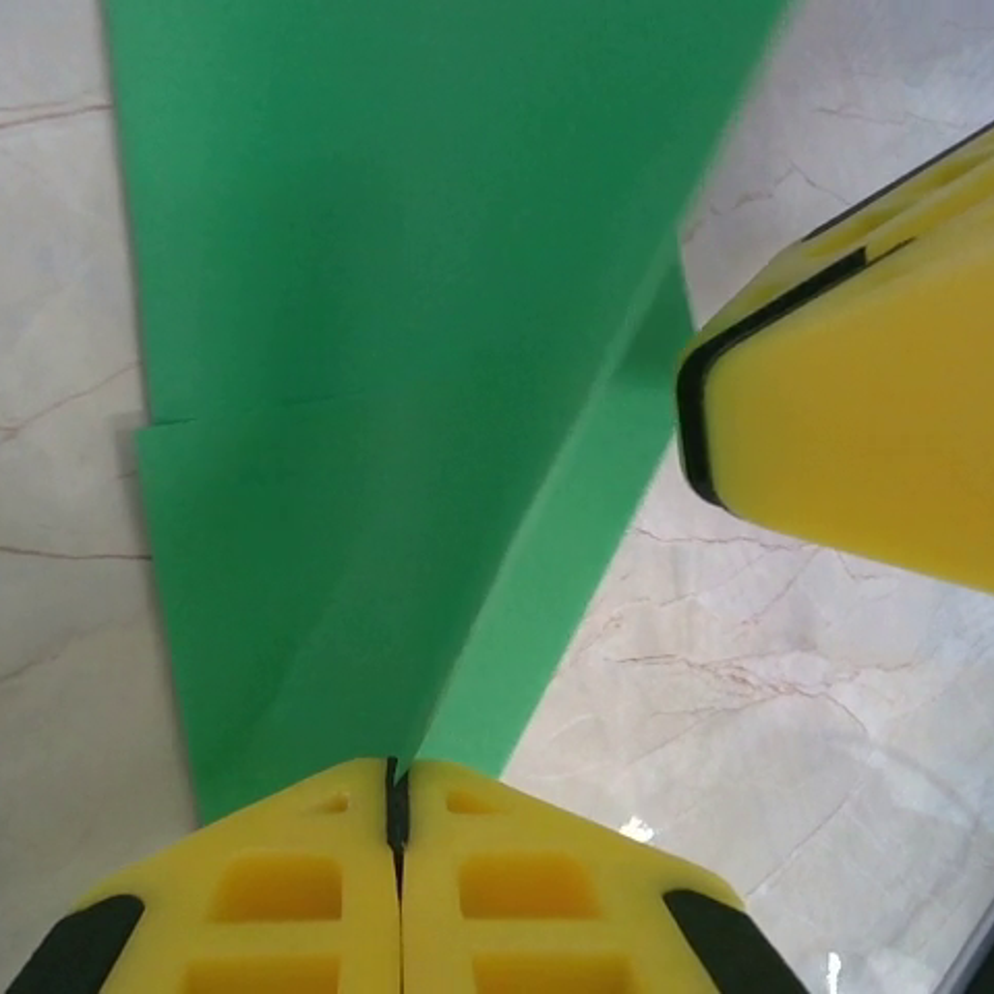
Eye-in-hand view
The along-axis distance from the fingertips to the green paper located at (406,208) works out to 0.05 m.
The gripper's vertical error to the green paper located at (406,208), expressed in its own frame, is 0.06 m up.
